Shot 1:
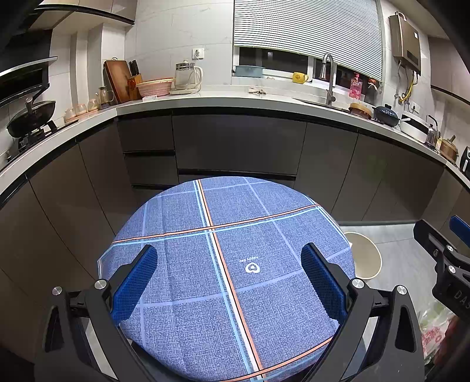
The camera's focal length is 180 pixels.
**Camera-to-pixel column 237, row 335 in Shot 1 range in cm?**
21.7 cm

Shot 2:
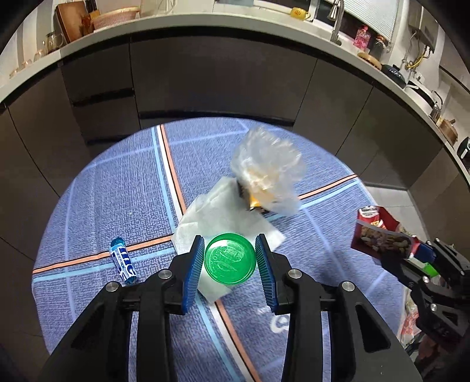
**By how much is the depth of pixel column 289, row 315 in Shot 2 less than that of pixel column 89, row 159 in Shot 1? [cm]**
49.4 cm

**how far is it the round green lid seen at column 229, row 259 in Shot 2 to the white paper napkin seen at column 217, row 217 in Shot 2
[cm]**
7.2 cm

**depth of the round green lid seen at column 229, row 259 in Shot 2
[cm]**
11.8 cm

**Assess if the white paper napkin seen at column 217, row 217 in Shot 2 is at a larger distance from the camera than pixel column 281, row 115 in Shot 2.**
no

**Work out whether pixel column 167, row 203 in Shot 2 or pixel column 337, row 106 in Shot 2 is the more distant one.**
pixel column 337, row 106 in Shot 2

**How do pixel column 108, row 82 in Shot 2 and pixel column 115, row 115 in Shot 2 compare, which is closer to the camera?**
pixel column 108, row 82 in Shot 2

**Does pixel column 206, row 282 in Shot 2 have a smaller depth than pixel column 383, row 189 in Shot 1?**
yes

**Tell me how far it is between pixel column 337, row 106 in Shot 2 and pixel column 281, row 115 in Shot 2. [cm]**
27.5 cm

